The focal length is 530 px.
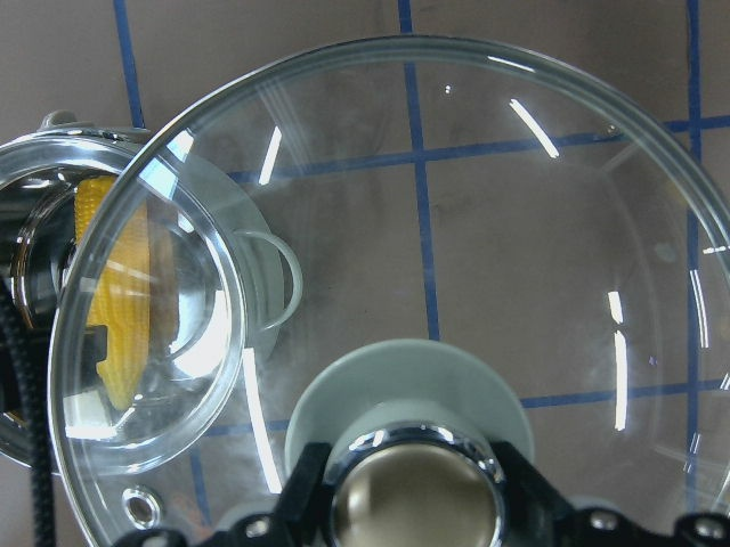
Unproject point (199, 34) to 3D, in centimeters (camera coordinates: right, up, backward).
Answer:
(-14.8, 20.1, -44.9)

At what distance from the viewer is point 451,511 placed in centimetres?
12.2

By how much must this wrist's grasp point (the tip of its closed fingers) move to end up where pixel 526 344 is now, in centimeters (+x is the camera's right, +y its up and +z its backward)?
(13.2, -0.9, -32.6)

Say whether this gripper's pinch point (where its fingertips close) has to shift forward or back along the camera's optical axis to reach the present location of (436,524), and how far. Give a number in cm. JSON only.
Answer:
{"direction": "back", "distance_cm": 3.8}

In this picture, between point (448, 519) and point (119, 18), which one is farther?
point (119, 18)

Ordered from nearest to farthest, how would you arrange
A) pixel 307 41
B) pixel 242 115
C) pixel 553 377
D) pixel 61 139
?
pixel 242 115, pixel 61 139, pixel 307 41, pixel 553 377

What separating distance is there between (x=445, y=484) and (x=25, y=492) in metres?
0.57

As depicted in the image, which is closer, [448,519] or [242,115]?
[448,519]

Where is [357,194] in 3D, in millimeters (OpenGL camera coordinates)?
(-12, 66, -461)

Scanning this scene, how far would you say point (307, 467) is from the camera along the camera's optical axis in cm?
13.3

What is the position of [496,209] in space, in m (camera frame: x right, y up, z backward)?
(0.110, 0.054, -0.464)

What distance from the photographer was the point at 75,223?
0.40 meters

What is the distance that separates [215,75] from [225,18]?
48 mm

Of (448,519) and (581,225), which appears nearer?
(448,519)

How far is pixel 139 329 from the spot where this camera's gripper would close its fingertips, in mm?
113

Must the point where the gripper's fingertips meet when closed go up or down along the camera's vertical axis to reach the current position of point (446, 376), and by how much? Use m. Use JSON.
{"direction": "up", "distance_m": 0.033}

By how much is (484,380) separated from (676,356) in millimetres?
430

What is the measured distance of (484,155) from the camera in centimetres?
45.5

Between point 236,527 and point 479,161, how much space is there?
39.9 cm

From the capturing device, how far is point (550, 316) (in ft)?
1.58

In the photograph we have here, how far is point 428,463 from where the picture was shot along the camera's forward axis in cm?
12.4

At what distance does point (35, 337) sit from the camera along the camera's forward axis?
1.025 feet

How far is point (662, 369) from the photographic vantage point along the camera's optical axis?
1.584 feet

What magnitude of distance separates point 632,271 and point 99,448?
44.0cm

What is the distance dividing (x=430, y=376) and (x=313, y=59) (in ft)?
0.29

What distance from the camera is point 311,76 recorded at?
148mm

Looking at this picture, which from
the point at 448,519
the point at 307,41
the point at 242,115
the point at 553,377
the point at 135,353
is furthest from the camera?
the point at 553,377
